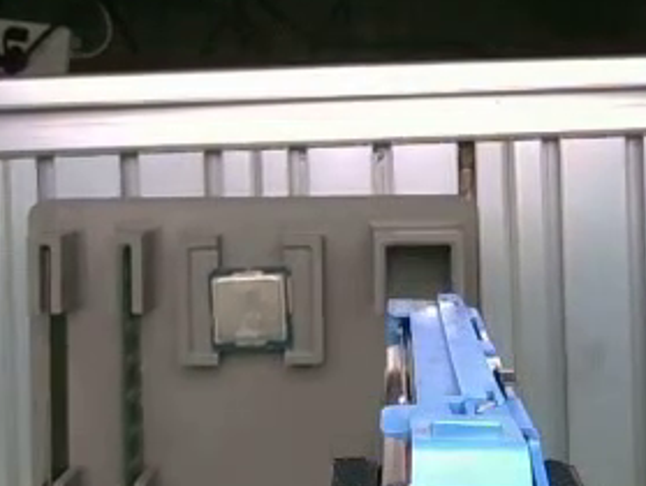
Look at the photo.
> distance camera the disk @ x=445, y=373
That's 17.5 cm.
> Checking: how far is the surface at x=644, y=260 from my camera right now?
That's 42.9 cm.
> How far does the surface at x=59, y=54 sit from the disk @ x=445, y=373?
That's roughly 120.4 cm.
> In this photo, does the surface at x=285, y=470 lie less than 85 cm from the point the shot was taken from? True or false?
true
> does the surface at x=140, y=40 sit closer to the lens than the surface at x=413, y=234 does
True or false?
false
